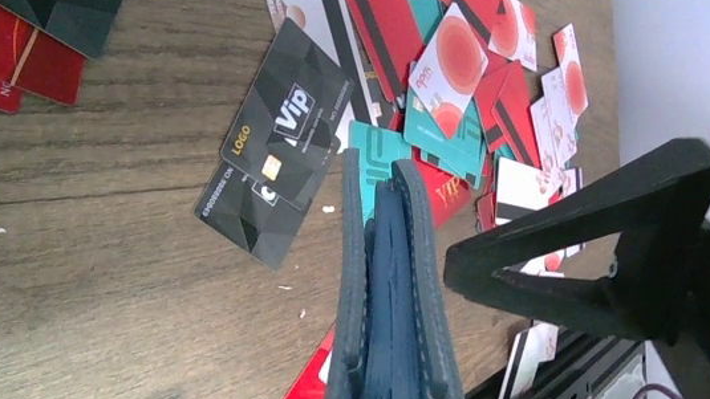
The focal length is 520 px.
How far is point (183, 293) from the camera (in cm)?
23.1
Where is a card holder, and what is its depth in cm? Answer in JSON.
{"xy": [394, 387], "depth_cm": 6.0}
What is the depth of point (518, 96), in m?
0.44
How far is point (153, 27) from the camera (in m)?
0.22
